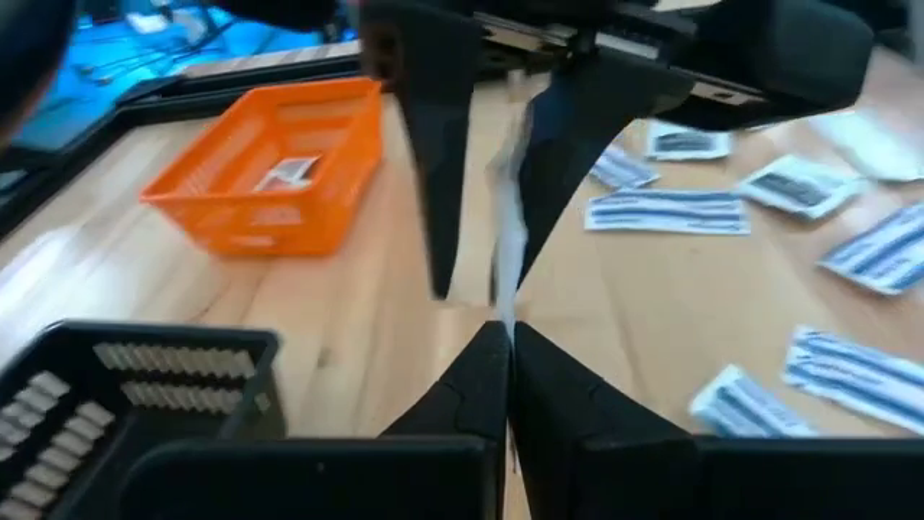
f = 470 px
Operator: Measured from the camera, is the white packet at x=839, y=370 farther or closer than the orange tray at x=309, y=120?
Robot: closer
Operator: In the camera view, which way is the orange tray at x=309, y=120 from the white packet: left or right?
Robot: left
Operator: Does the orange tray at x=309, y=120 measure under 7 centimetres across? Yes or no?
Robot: No
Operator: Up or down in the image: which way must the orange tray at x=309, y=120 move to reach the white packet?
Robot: down
